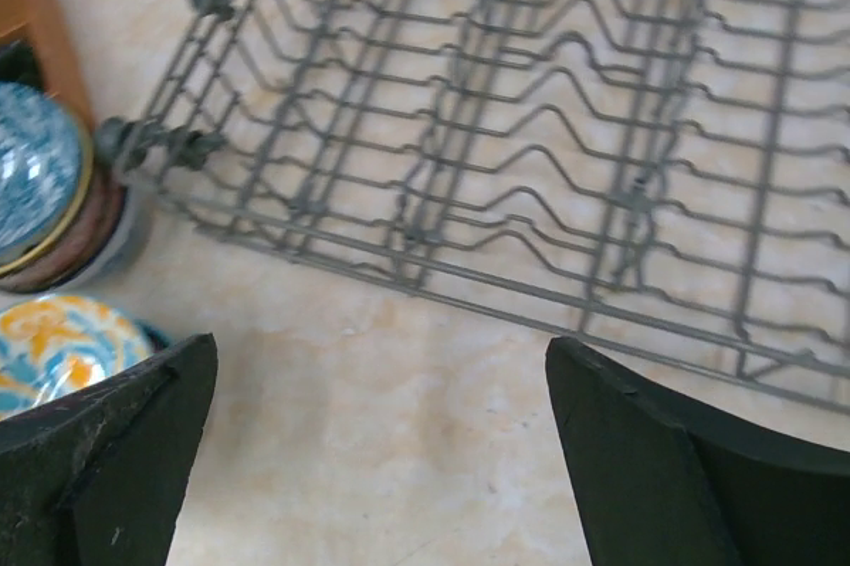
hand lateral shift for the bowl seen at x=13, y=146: 239 mm to the left
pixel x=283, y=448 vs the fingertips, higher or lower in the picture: lower
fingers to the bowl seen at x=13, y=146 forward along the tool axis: 210 mm
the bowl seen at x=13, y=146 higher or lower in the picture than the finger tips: higher
